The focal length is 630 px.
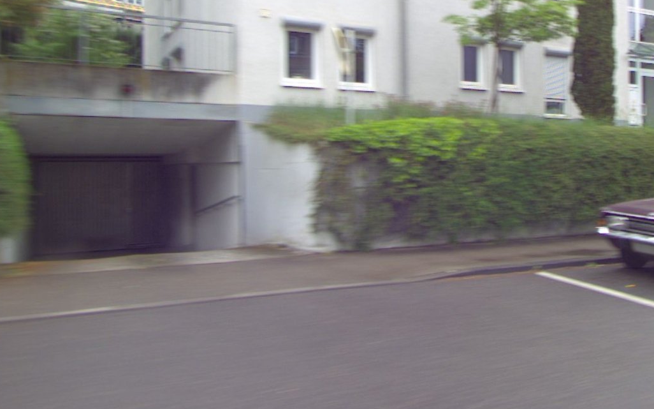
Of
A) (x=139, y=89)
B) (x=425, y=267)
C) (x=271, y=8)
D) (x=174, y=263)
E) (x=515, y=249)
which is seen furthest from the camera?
(x=271, y=8)

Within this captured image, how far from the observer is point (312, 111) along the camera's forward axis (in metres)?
10.2

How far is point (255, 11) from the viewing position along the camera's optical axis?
11764 mm

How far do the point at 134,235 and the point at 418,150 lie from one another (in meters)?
11.8

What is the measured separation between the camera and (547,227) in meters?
10.7

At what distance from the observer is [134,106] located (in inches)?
433

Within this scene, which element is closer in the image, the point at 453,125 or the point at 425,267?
the point at 425,267

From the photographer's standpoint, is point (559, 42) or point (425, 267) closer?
point (425, 267)

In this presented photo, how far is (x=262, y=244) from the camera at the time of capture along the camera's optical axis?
10070mm

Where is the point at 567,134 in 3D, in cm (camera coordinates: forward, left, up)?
(1032, -410, 113)

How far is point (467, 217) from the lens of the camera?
9.57 metres

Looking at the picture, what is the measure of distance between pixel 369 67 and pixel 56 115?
588cm

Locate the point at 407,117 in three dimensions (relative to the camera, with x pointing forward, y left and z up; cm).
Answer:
(946, -124, 127)

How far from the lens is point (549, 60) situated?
14897 millimetres

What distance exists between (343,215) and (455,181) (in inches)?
70.8

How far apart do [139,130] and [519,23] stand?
24.7ft

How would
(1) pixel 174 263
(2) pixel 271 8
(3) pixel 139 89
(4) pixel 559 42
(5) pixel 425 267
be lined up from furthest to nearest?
(4) pixel 559 42 > (2) pixel 271 8 > (3) pixel 139 89 > (1) pixel 174 263 > (5) pixel 425 267

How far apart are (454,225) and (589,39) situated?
18.2 feet

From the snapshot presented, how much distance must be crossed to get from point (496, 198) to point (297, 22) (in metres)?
5.11

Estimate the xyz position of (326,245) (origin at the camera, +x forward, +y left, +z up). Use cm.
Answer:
(913, 0, -57)

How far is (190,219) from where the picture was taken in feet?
55.2

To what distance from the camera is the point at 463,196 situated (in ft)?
31.0
